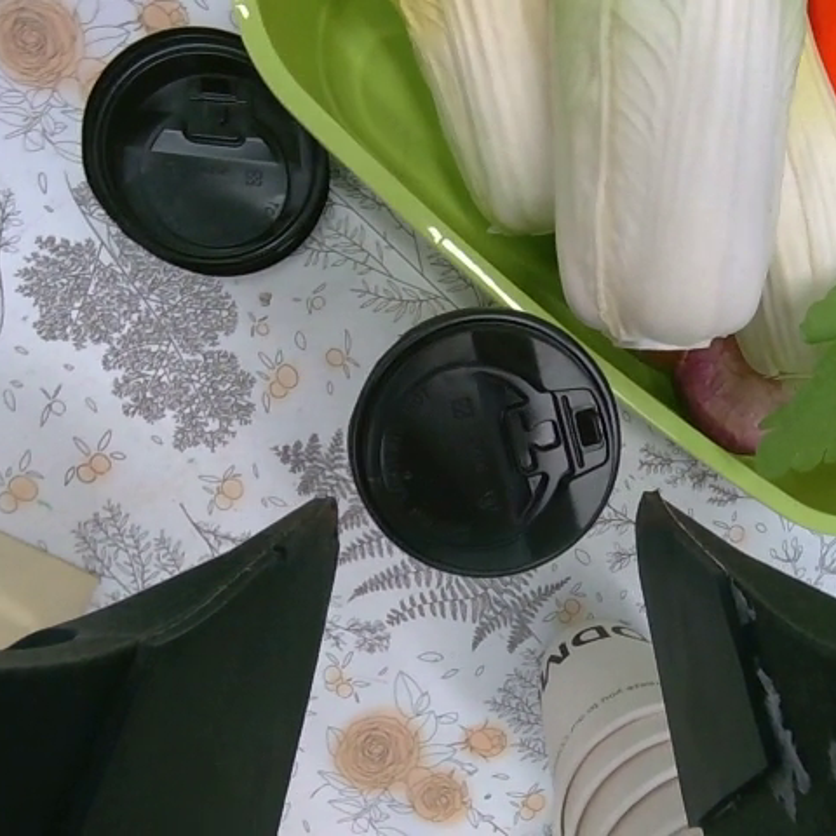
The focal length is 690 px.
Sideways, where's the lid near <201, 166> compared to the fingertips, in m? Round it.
Left 0.12 m
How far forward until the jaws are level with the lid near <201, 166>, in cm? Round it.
About 18 cm
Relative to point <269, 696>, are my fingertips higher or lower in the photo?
Higher
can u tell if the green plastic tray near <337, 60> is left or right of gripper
Left
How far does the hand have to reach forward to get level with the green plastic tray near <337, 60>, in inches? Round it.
About 9 in
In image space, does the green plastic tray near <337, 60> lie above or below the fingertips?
Above
